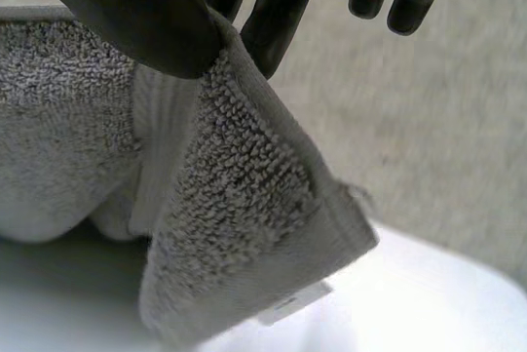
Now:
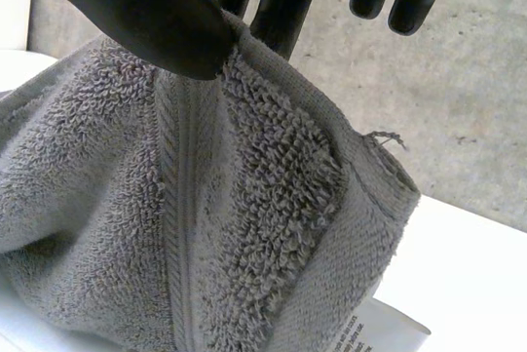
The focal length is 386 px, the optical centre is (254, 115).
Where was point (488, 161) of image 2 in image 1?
[408, 181]
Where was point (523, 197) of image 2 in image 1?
[438, 215]
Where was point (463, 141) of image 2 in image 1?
[386, 161]
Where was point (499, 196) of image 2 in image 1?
[418, 213]
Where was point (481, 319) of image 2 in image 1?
[392, 335]
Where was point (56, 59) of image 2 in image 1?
out of view
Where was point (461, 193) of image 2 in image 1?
[384, 211]
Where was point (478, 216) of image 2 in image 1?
[399, 233]
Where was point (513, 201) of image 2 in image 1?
[430, 218]
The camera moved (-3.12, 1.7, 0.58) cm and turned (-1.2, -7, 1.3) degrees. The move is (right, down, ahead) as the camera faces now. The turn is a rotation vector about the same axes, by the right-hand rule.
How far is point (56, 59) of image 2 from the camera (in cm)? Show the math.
In image 1: out of view, so can't triangulate
Depth by eye ≈ 92.1 cm
